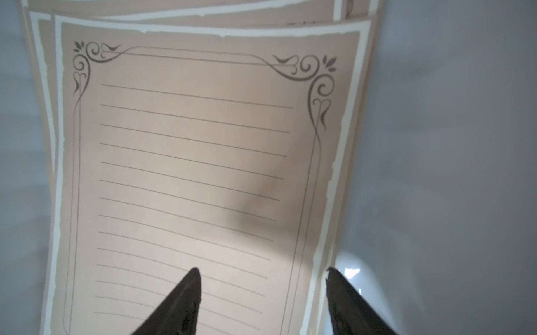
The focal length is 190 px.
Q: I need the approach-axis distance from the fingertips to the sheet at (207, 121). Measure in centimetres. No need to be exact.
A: approx. 5cm
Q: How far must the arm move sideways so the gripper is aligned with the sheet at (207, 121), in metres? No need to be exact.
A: 0.03m to the left
